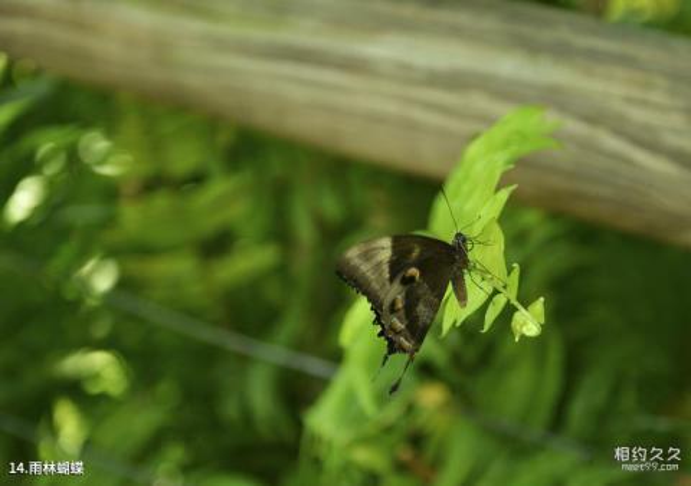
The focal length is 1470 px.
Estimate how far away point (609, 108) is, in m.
1.070
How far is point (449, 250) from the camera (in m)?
0.724
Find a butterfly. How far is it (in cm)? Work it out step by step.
Location: (406, 285)
Edges: (389, 391), (426, 236)
Size in the image = sqrt((426 - 389)**2 + (391 - 236)**2) = 159 px
True size ~ 7.8 cm
Depth = focal length * true size / size in the image = 1470 * 7.8 / 159 = 72.1 cm
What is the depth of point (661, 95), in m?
1.057
